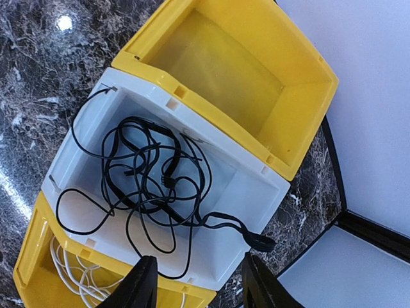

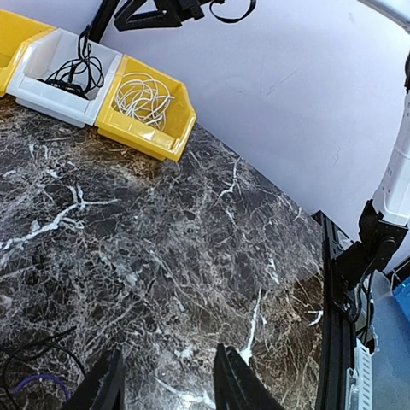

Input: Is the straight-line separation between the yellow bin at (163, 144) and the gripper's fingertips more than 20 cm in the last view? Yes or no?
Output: yes
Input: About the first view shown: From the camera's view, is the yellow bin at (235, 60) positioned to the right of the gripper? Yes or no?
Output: yes
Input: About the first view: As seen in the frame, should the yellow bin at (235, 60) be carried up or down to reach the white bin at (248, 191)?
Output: down
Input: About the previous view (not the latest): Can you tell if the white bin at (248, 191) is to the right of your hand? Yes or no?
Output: yes
